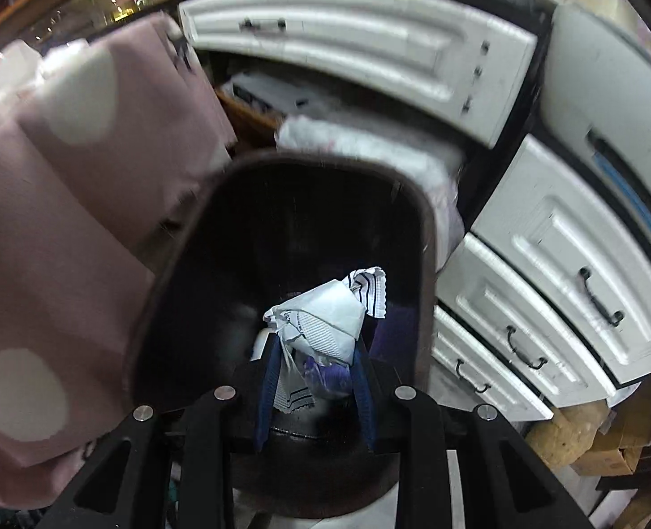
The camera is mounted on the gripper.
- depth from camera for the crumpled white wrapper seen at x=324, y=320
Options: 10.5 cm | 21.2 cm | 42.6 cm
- 10.5 cm
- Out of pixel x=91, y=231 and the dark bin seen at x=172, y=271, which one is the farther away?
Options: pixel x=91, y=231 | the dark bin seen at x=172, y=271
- the dark bin seen at x=172, y=271
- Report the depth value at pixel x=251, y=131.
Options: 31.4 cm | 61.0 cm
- 61.0 cm
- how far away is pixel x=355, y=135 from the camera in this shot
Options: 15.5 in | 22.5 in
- 15.5 in
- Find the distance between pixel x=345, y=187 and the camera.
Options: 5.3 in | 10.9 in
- 10.9 in
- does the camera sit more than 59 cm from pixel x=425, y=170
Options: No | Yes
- No
